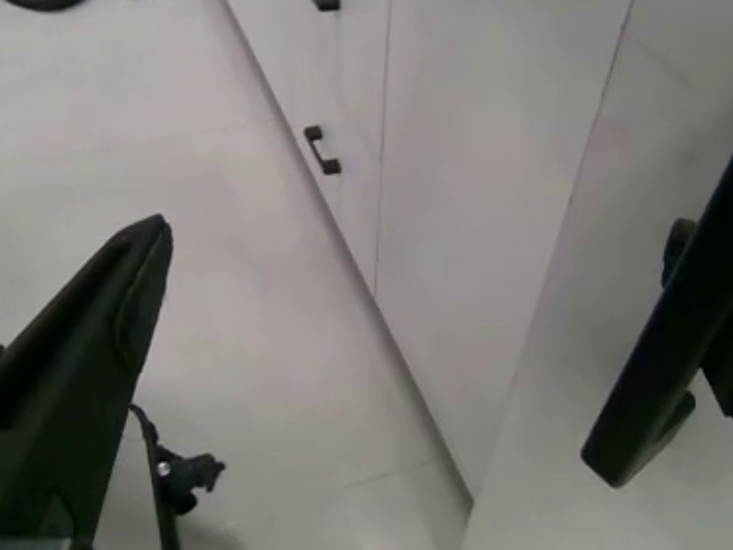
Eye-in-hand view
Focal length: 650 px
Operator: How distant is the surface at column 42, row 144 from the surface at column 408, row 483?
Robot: About 40.0 inches.
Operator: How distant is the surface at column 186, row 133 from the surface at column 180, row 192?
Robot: About 7.0 inches.
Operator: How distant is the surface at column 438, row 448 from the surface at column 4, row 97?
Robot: About 51.2 inches.
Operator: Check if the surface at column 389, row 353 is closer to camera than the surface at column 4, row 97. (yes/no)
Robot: Yes.
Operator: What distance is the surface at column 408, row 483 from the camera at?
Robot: About 29.6 inches.
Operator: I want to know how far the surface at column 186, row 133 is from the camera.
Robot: About 49.9 inches.
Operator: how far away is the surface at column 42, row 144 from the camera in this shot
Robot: About 50.6 inches.
